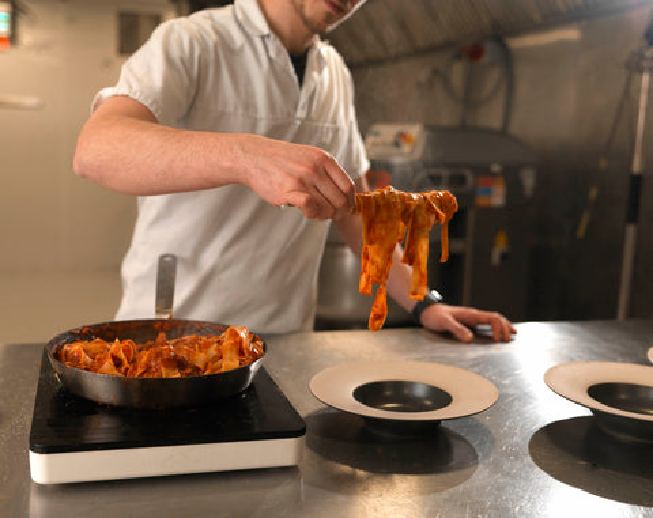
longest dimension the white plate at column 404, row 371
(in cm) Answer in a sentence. I'd guess 24 centimeters.
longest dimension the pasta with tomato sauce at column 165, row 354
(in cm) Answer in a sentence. I'd guess 24 centimeters.
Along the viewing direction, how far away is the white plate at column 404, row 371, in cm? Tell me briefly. 141 centimeters or so.
